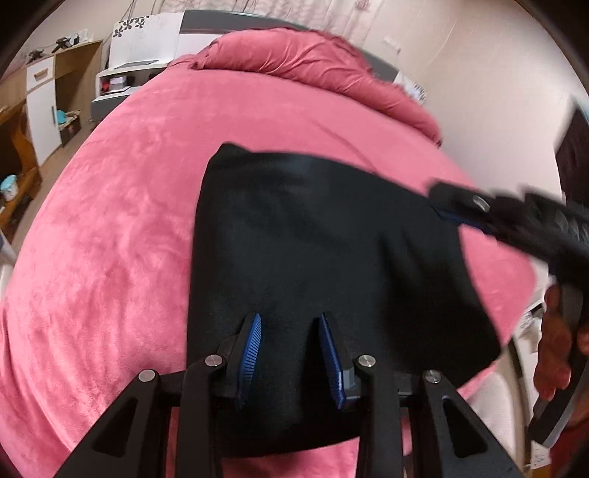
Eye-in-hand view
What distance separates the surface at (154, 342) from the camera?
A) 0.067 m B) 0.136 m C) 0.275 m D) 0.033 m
B) 0.136 m
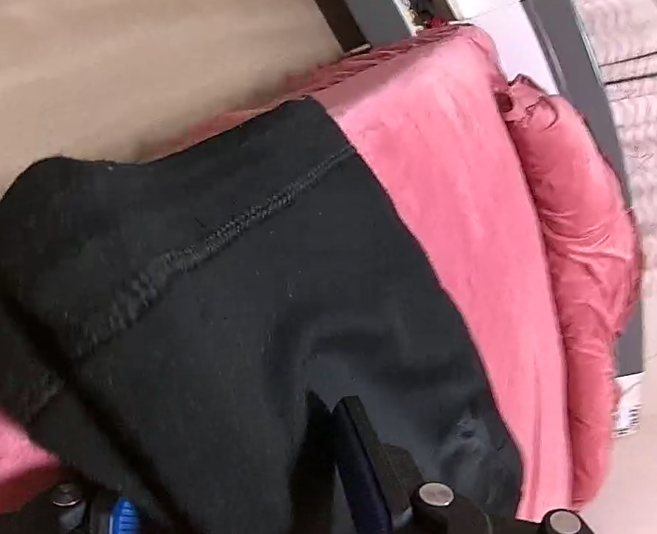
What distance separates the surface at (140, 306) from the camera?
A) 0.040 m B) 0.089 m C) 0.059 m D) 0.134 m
B) 0.089 m
